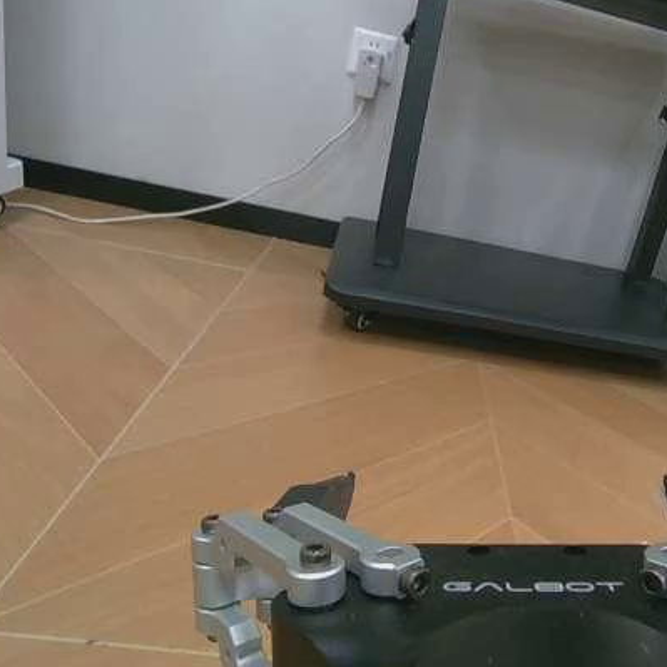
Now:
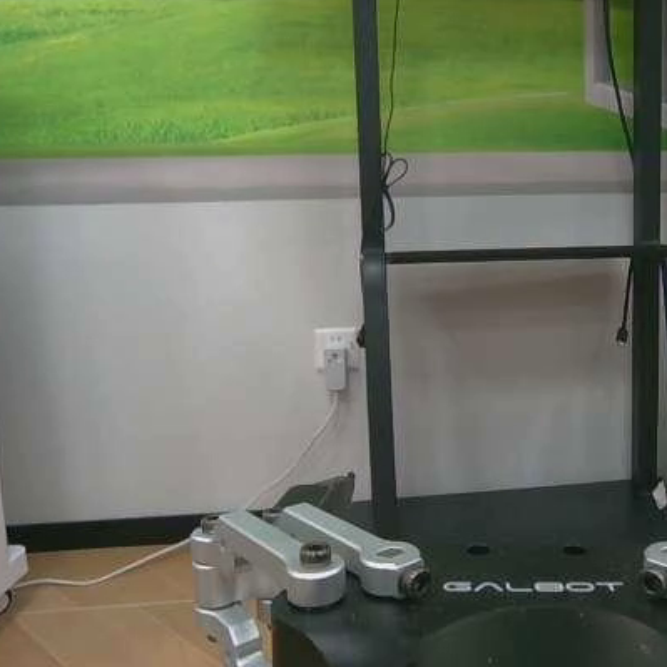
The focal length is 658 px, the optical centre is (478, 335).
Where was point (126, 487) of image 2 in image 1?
[129, 145]
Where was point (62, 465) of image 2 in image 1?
[66, 104]
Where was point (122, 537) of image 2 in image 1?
[118, 196]
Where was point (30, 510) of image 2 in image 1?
[33, 144]
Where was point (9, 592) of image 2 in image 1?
[1, 199]
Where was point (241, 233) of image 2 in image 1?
out of view
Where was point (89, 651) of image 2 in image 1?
[83, 267]
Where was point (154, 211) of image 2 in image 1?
out of view
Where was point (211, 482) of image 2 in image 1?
[217, 164]
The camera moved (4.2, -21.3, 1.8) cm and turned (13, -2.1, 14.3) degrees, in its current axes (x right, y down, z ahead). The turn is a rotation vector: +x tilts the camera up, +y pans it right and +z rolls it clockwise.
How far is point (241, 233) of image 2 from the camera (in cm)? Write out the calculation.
Same point in image 1: out of view, so can't triangulate
Estimated depth ≈ 129.4 cm
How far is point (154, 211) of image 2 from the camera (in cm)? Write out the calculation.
Same point in image 1: out of view, so can't triangulate
Estimated depth ≈ 126.9 cm
